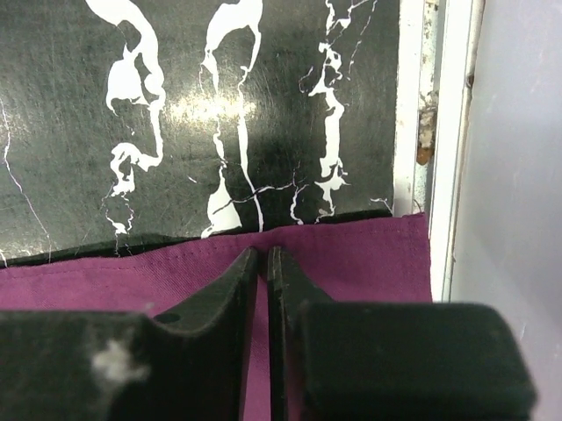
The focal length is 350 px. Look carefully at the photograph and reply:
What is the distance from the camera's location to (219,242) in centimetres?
14.9

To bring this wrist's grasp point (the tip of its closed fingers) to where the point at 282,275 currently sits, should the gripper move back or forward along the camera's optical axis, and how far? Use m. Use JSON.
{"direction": "back", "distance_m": 0.044}

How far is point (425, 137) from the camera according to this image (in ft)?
0.511

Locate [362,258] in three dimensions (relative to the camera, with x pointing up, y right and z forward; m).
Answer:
(-0.019, 0.035, 0.151)

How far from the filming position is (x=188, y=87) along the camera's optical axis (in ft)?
0.427

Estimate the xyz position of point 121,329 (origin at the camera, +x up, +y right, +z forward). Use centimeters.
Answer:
(-1.1, -1.5, 3.2)

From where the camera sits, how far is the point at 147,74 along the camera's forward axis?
0.422 feet

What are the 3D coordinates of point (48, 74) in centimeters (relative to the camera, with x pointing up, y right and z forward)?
(5.2, -8.7, 12.8)

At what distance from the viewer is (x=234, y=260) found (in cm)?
12.1

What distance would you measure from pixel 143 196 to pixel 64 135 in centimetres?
3.8

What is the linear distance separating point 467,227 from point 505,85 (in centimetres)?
6.8

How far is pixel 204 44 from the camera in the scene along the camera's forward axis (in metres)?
0.125

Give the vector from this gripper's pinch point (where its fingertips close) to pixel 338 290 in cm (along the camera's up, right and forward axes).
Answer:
(-1.8, 3.4, 0.6)

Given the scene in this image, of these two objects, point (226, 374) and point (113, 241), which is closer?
point (226, 374)

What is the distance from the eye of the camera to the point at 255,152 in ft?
0.455

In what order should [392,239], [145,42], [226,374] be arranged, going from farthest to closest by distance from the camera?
[392,239], [145,42], [226,374]

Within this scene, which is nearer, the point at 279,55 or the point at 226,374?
the point at 226,374

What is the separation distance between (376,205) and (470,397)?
0.399 ft

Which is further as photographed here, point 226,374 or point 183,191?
point 183,191

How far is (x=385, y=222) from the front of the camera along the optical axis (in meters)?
0.147

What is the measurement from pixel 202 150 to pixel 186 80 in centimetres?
2.7

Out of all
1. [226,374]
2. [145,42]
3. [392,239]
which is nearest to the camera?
[226,374]

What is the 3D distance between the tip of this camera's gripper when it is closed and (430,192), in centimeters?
8.5

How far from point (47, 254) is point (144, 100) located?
0.083m

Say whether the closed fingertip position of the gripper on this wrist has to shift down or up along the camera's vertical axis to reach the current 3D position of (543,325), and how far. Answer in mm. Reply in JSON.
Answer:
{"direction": "down", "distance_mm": 26}

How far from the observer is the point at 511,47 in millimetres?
138

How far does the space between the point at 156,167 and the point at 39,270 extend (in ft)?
0.240
